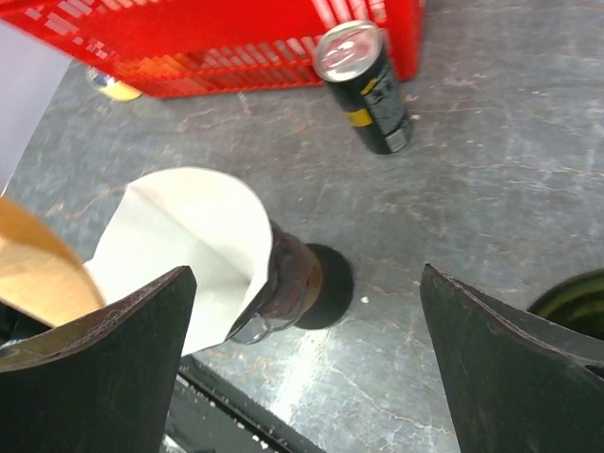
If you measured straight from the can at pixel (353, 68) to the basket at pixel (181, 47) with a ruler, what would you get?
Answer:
Close to 21.4 cm.
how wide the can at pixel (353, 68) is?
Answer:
roughly 5.2 cm
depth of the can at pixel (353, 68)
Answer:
31.3 cm from the camera.
